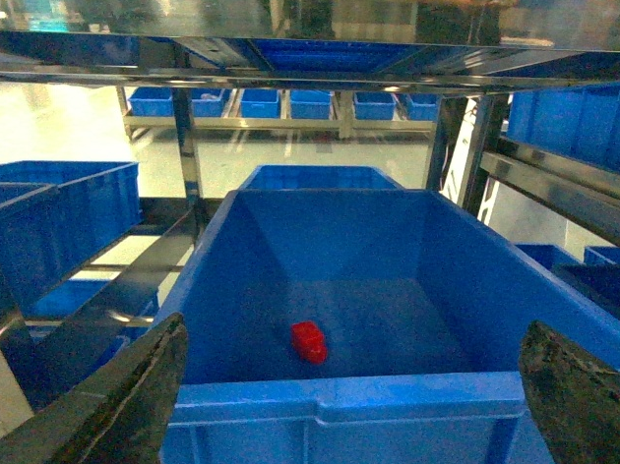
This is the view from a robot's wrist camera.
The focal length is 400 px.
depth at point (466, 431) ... 24.2 cm.
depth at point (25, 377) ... 40.6 cm.
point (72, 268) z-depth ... 77.5 cm.
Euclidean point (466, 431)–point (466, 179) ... 89.6 cm.
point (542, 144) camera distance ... 91.1 cm.
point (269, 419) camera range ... 21.8 cm.
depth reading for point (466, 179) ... 103.7 cm.
